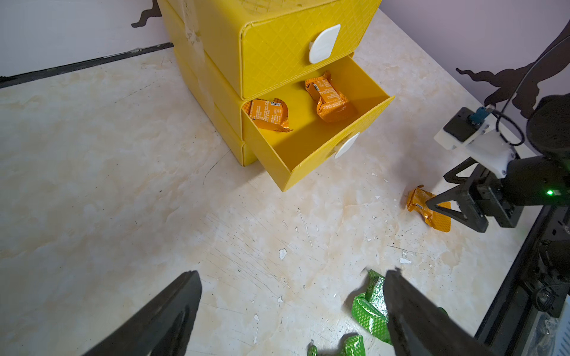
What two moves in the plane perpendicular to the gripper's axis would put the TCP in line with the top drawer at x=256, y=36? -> 0.024 m to the left, then 0.105 m up
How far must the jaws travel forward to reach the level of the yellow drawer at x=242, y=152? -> 0.208 m
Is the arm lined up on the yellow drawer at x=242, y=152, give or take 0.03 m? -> no
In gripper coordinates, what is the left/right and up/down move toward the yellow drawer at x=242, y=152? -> 0.065 m to the left, then 0.021 m down
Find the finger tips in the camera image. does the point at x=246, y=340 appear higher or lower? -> lower
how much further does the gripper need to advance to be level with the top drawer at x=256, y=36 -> 0.117 m
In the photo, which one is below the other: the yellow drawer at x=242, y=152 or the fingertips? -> the fingertips
